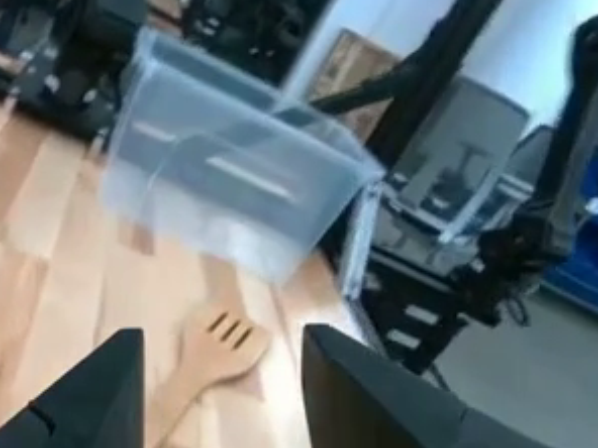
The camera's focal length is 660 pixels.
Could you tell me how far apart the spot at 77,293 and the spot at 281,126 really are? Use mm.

I'd say 238 mm.

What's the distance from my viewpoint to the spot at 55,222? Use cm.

I'd estimate 53.1 cm.

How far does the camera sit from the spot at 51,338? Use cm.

I'd estimate 39.8 cm.

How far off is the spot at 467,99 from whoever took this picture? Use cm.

The spot at 467,99 sits about 331.5 cm away.

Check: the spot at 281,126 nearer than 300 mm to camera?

nope

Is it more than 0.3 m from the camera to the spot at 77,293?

yep

